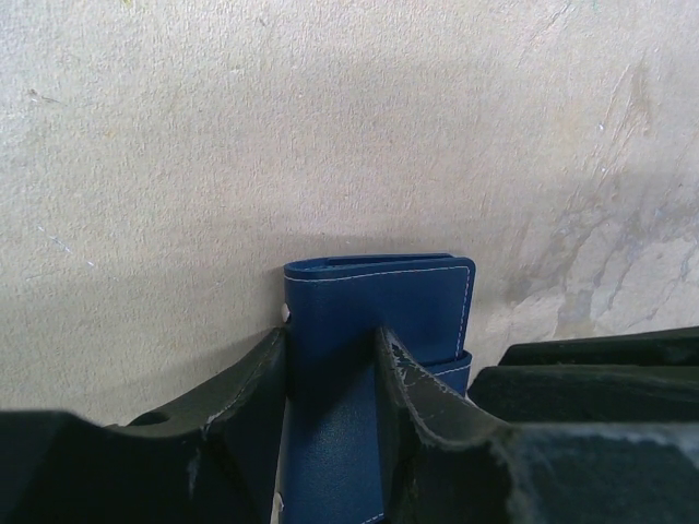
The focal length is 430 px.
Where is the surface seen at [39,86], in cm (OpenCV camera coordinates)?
(-8.0, -4.5, 10.6)

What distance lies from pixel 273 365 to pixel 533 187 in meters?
0.14

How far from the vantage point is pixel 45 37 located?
0.10 meters

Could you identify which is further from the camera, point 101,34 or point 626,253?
point 626,253

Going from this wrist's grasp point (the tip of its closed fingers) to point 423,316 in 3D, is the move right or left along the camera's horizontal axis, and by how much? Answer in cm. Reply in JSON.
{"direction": "right", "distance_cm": 3.4}

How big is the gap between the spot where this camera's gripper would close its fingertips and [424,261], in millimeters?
43

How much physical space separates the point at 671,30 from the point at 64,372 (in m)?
0.28

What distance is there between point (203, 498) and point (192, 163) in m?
0.09

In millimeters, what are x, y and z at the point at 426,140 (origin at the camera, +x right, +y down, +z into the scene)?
(26, -46, 156)

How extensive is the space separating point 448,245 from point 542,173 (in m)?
0.06

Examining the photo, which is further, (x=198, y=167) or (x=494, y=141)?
(x=494, y=141)

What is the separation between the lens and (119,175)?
11.8cm

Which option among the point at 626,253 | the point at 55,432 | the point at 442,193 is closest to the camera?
the point at 55,432

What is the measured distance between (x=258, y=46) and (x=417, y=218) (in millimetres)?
80

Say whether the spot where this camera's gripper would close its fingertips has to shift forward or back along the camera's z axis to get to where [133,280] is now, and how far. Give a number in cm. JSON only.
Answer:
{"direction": "back", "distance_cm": 2.1}

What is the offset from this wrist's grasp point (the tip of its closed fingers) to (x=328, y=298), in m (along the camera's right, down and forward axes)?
(0.000, -0.015, -0.014)

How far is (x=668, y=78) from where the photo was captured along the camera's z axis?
200mm

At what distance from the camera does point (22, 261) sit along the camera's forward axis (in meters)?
0.11

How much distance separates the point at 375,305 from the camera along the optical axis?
0.14m

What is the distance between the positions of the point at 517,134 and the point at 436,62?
0.157ft

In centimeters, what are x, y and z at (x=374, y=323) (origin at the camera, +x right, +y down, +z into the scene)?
(0.7, 2.0, 14.7)

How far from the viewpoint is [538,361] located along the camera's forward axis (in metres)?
0.15

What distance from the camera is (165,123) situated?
4.72 inches

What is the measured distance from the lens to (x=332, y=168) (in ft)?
0.47

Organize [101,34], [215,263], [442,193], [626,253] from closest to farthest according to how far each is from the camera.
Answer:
[101,34] < [215,263] < [442,193] < [626,253]

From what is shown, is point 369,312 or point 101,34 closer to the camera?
point 101,34

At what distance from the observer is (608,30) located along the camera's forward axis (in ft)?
0.58
